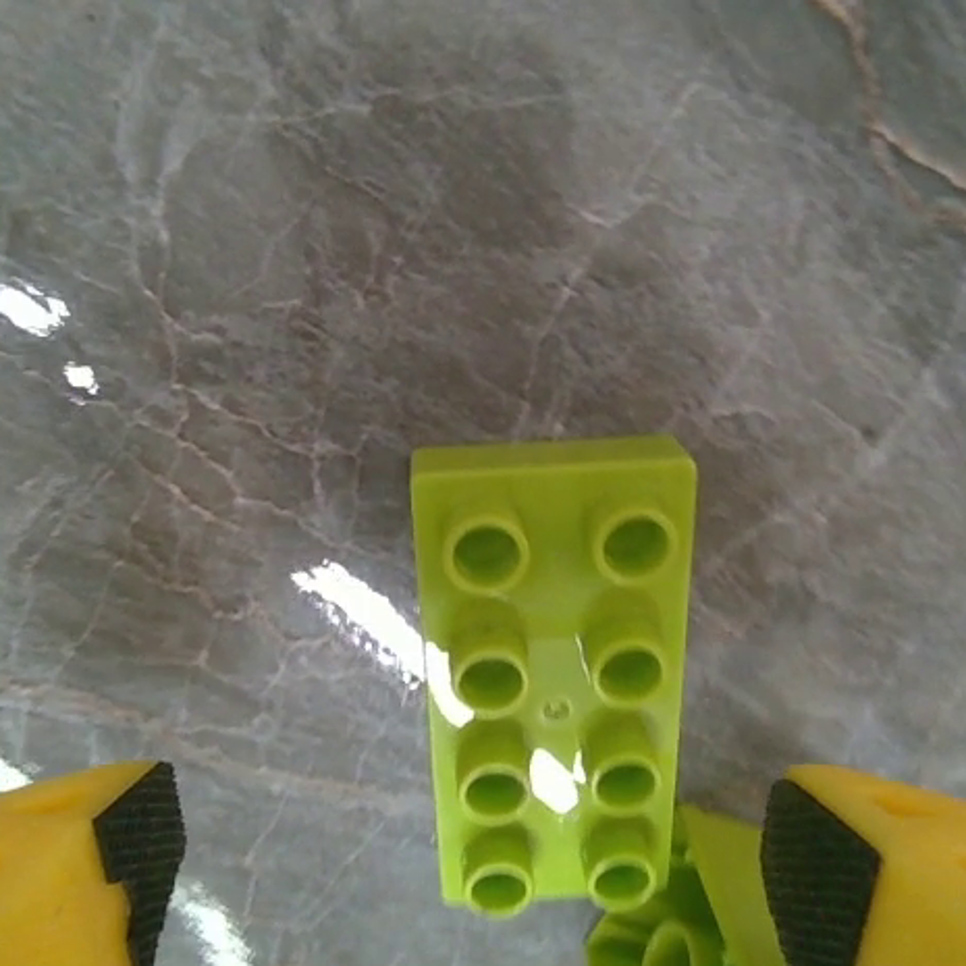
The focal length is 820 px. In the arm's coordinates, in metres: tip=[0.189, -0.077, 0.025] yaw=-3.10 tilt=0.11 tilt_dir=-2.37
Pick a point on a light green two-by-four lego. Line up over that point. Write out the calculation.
Light green two-by-four lego: at (555, 696)
Where the gripper would land: (468, 771)
Gap right in the image ~ 0.011 m
Gap up in the image ~ 0.008 m
Image right, in the arm's axes = (cos(yaw), sin(yaw)) = (cos(-3.10), sin(-3.10)) = (-0.999, -0.042)
Image up, in the arm's axes = (-sin(yaw), cos(yaw)) = (0.042, -0.999)
Move = gap right * image right + gap up * image up = 0.011 * (-0.999, -0.042) + 0.008 * (0.042, -0.999) = (-0.011, -0.008) m
Target = tip + move = (0.189, -0.077) + (-0.011, -0.008) = (0.178, -0.085) m
Distance to move = sqrt((-0.011)**2 + (-0.008)**2) = 0.014 m
Lined up before moving (within 0.02 m)? 0.014 < 0.02, so yes
